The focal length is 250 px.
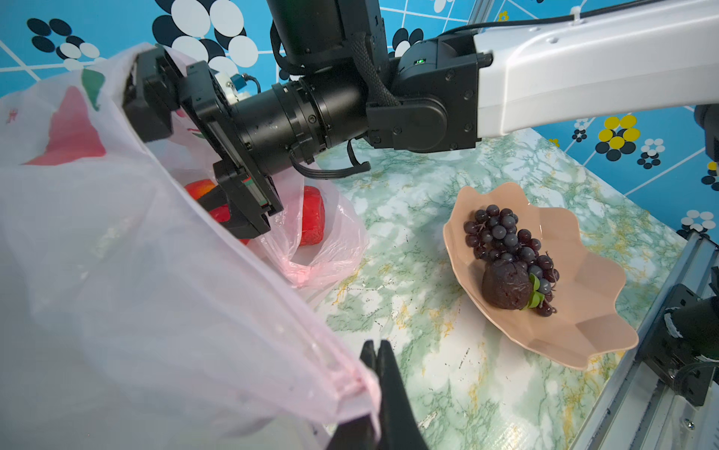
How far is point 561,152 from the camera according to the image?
65.1 centimetres

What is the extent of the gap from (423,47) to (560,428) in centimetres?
38.4

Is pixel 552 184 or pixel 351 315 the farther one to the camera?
pixel 552 184

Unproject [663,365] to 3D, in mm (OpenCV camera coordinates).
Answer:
(381, 196, 333)

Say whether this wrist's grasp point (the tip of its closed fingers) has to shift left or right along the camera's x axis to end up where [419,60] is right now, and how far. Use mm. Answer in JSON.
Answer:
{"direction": "right", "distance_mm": 31}

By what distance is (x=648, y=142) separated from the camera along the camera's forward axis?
56.7 centimetres

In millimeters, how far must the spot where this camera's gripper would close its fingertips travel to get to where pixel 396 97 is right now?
146

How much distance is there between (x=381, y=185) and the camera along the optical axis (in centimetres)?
45.2

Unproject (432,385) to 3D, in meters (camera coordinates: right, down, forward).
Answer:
(0.063, 0.181, 0.277)

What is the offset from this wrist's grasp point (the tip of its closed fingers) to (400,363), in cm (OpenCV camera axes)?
(2.9, 11.2, 18.9)

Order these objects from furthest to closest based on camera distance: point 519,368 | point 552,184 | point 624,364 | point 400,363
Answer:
point 552,184, point 624,364, point 519,368, point 400,363

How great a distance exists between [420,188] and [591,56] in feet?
1.079

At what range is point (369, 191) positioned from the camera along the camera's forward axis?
43.6cm

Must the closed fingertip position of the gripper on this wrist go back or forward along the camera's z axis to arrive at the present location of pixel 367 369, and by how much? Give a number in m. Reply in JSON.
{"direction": "back", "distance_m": 0.019}

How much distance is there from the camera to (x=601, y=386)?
31.0 cm

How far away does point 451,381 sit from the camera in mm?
283

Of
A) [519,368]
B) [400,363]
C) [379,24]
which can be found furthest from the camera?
[519,368]

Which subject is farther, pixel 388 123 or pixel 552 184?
pixel 552 184

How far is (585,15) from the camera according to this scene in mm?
152

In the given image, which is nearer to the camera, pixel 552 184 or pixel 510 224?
pixel 510 224

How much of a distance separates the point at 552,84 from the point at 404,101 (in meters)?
0.090

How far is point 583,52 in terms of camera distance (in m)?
0.142

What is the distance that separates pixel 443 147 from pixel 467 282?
7.85 inches

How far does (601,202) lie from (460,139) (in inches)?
22.24

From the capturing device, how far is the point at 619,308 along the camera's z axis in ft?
1.262

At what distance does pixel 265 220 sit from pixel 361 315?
0.166 meters

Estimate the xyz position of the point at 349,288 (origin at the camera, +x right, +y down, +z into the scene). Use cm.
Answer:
(-3.3, 9.6, 32.5)
